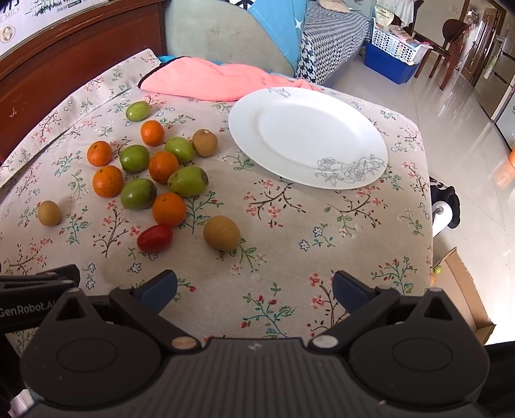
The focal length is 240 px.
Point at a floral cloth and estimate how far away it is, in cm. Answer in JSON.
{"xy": [269, 288], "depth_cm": 18.6}
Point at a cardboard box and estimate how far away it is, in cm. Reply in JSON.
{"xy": [454, 279], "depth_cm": 53.2}
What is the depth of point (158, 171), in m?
0.21
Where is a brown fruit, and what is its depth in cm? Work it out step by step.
Location: (204, 141)
Edges: (191, 143), (217, 143)
Apparent span = 217 - 191 = 26 px
Real span ≈ 2.8 cm
Depth = focal length · real span / apparent span = 240 · 2.8 / 26 = 25.8 cm
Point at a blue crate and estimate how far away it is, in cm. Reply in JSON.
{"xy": [378, 60], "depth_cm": 129.2}
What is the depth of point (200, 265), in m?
0.19
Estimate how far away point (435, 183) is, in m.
0.65
